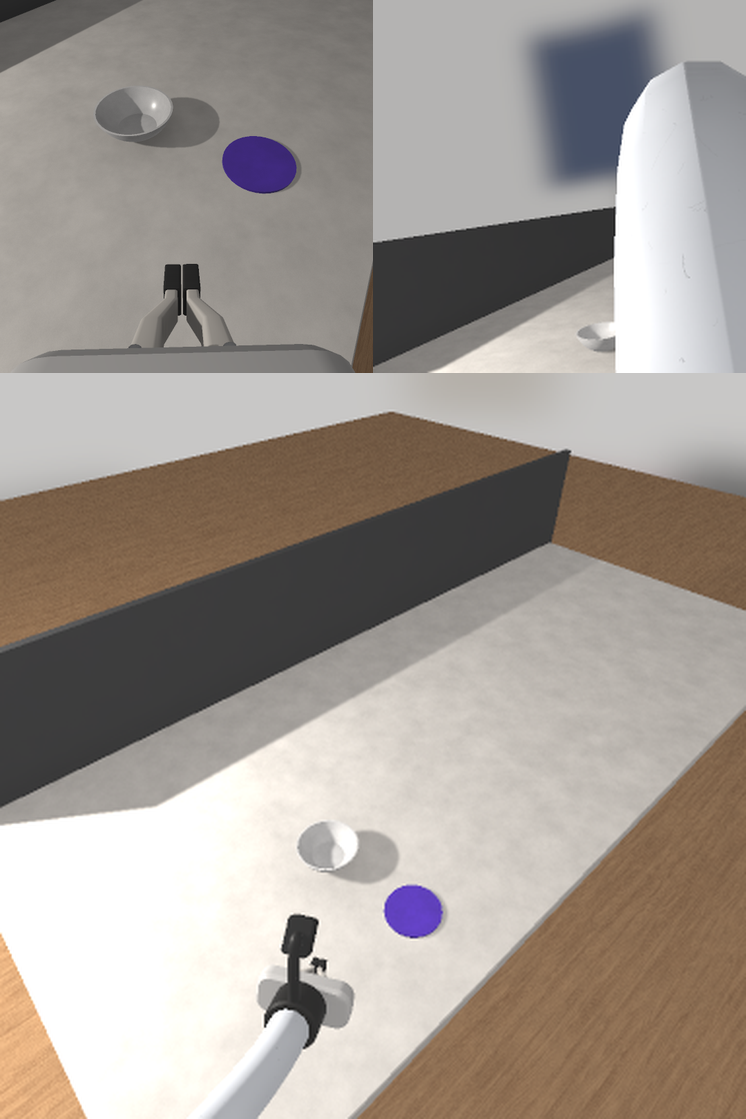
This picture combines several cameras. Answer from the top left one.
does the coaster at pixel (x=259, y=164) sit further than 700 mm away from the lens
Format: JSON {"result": false}
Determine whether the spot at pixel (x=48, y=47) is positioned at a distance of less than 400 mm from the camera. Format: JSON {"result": false}
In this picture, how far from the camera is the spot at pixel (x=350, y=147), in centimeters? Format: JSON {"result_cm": 33.8}
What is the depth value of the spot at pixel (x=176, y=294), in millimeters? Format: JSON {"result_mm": 120}
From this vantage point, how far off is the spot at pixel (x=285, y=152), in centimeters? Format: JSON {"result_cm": 32.9}
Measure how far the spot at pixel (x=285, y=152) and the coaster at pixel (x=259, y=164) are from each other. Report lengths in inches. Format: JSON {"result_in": 1.8}
